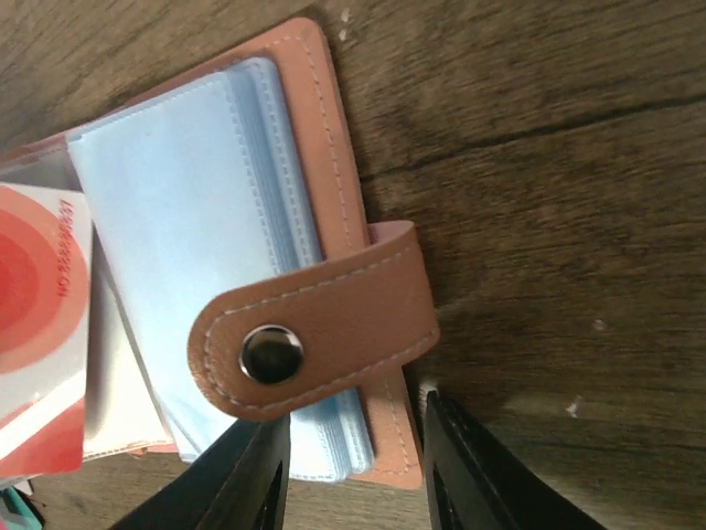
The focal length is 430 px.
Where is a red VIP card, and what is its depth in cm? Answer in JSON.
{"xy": [45, 223], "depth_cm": 11.4}
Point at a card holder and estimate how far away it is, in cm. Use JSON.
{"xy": [359, 308], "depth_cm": 6.9}
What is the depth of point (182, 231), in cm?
9.9
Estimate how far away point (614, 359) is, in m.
0.076
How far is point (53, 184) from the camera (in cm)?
12.1
